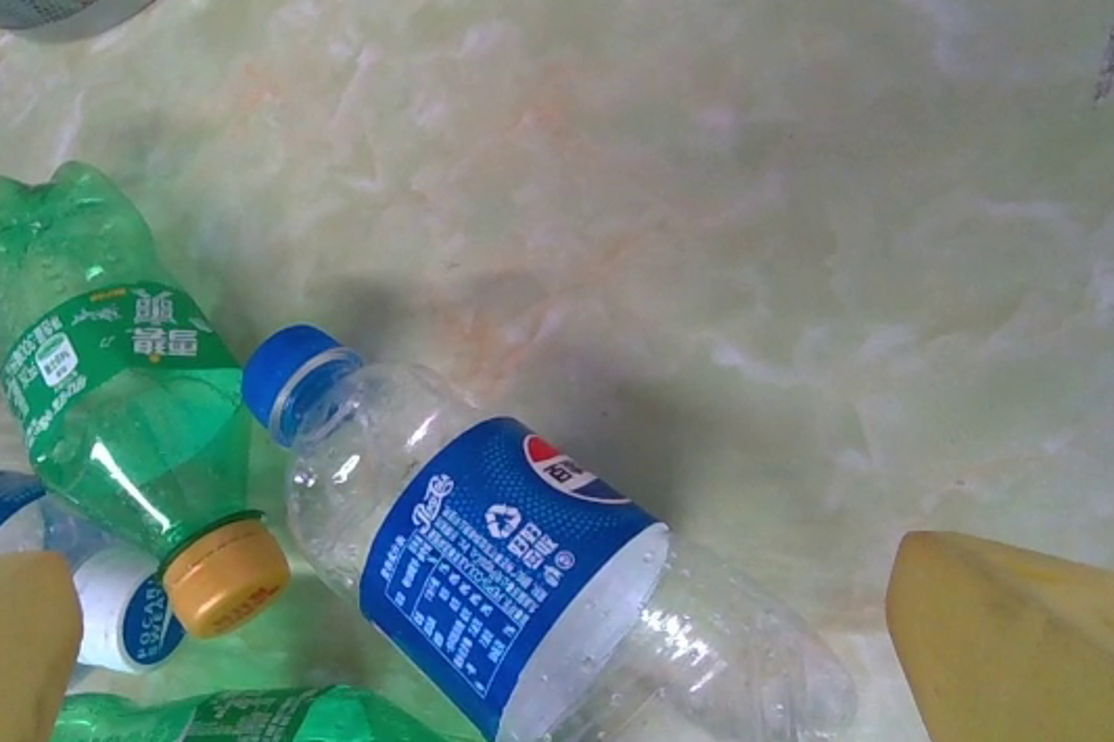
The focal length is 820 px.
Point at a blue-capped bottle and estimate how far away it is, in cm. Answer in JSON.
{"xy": [582, 630], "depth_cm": 14.7}
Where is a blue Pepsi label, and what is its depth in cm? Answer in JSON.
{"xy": [490, 544], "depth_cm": 15.9}
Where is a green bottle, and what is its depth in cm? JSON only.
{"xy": [118, 377], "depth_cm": 21.5}
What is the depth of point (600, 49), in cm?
23.5
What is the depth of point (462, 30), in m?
0.259
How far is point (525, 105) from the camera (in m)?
0.242
